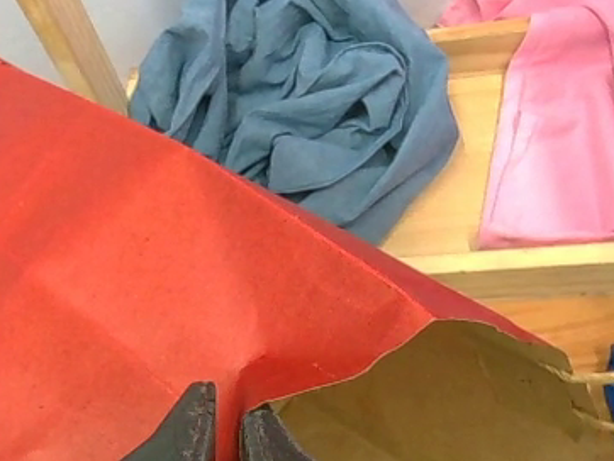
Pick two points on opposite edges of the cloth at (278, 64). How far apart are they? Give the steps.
Real span ~ 22.8 cm
Opposite edges: (182, 14), (450, 153)
Span in the image = sqrt((450 - 182)**2 + (153 - 14)**2) = 302 px
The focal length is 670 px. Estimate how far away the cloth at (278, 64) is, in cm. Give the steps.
Distance = focal length * real span / span in the image = 670 * 22.8 / 302 = 50.6 cm
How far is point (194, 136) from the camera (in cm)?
52.5
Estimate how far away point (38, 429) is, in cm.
18.7
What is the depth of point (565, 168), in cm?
52.8
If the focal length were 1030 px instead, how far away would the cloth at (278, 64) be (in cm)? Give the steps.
Distance = focal length * real span / span in the image = 1030 * 22.8 / 302 = 77.8 cm
